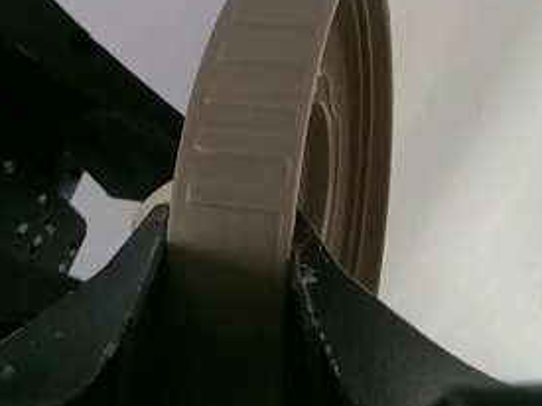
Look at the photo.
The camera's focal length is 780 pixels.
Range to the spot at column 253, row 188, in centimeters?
That's 11.6 centimeters.
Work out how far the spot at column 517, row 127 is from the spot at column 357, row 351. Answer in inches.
About 17.1 inches.
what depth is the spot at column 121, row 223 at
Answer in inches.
The spot at column 121, row 223 sits about 35.5 inches away.
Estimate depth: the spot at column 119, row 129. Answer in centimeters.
I'd estimate 20.6 centimeters.
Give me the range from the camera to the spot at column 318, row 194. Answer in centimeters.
Close to 18.7 centimeters.
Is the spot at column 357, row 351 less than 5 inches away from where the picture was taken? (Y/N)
Y
